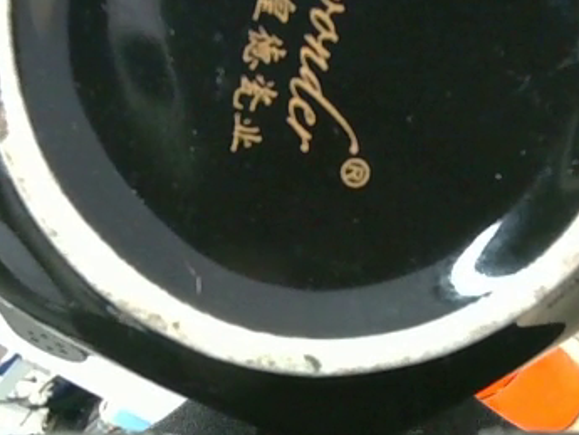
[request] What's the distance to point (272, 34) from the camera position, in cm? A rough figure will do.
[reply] 7
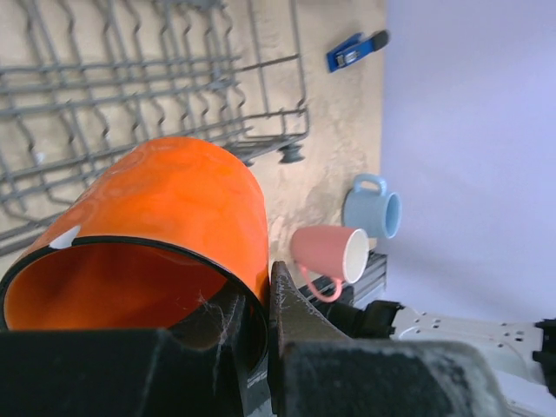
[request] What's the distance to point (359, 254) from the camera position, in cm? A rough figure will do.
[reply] 53
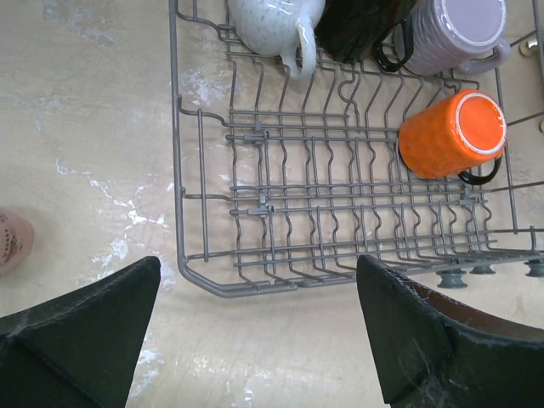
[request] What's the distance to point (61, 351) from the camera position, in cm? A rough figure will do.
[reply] 8
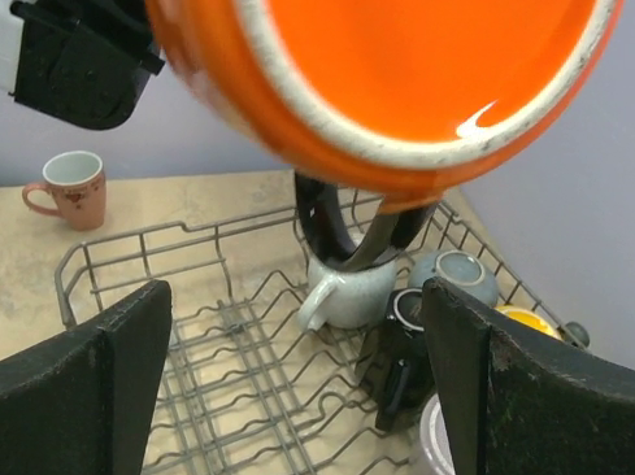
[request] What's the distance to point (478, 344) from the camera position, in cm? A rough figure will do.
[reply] 10
